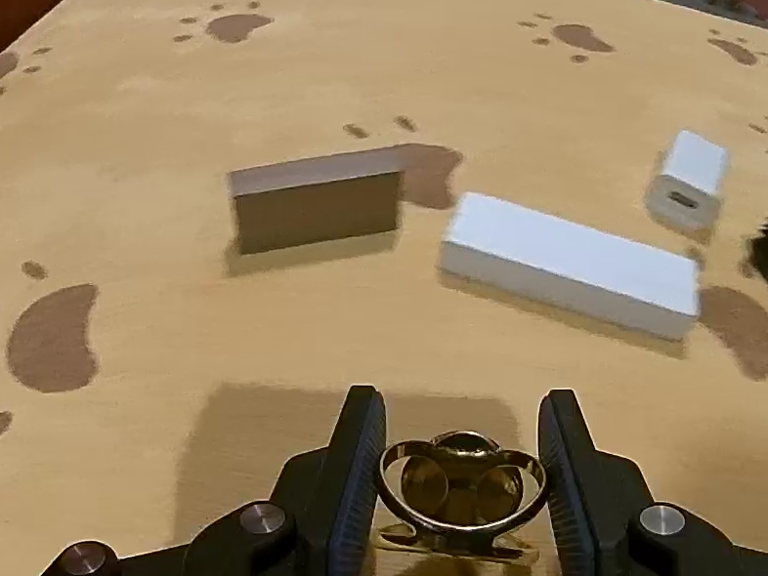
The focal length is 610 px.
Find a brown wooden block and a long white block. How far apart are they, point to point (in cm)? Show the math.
Brown wooden block: at (322, 197), depth ≈ 19.9 cm
Long white block: at (507, 245), depth ≈ 20.0 cm
Difference across the image ≈ 6.4 cm
Depth difference = 20.0 - 19.9 = 0.1 cm
Total distance = sqrt(difference across the image^2 + depth difference^2) = sqrt(6.4^2 + 0.1^2) = 6.4 cm
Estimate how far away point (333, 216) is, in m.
0.21
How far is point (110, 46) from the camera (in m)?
0.30
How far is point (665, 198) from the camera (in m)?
0.25
